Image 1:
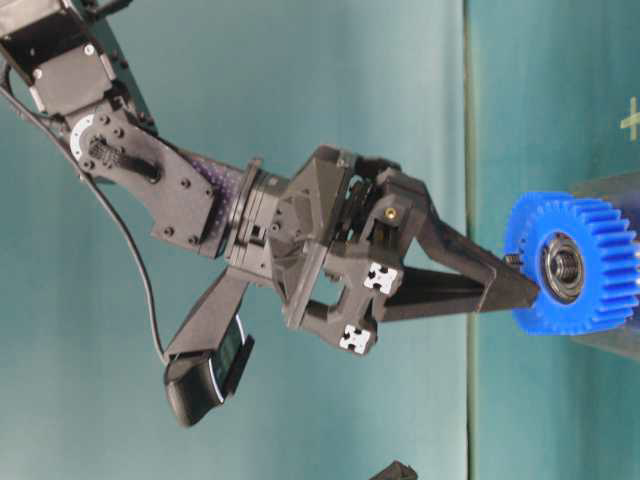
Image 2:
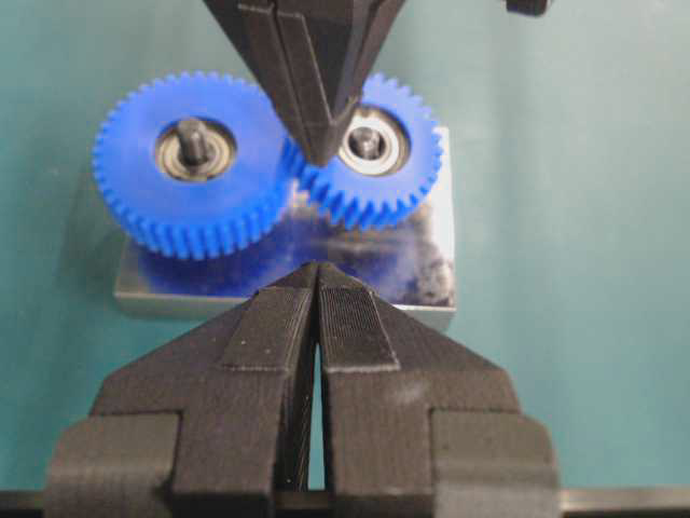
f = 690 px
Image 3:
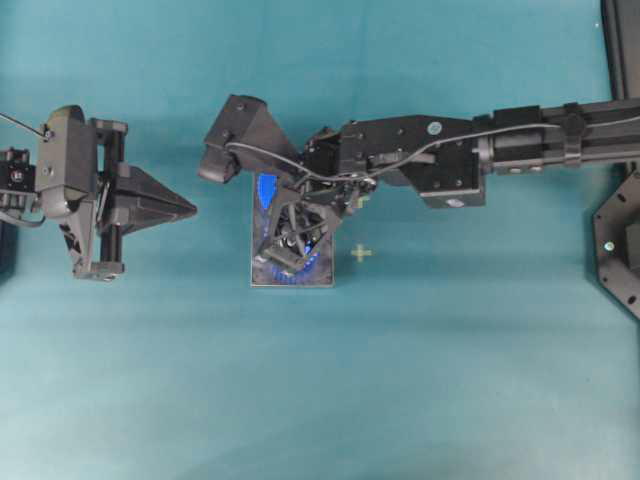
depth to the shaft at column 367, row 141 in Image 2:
24.9cm.
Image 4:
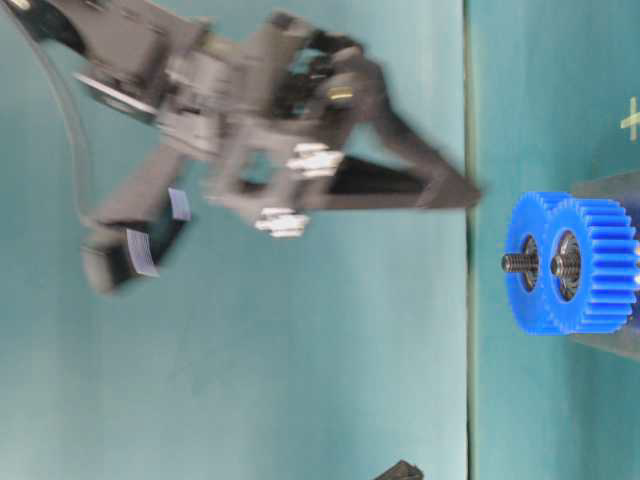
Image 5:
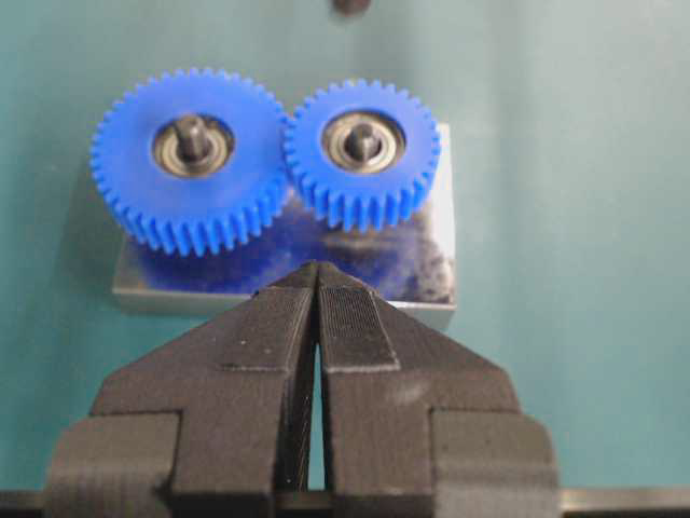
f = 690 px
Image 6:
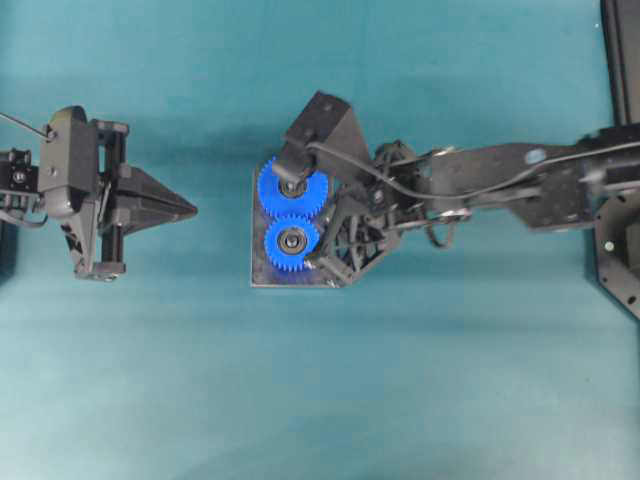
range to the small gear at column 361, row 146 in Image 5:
24.0cm.
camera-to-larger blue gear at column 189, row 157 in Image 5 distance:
25.6cm.
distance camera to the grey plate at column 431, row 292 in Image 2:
27.7cm.
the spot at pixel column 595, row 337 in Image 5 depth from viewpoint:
28.8cm.
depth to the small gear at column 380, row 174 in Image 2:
24.2cm.
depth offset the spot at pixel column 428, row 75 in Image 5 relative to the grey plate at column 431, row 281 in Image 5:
8.0cm.
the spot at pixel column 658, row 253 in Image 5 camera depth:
30.8cm.
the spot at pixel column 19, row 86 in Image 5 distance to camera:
34.9cm.
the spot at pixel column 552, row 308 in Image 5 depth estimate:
29.4cm.
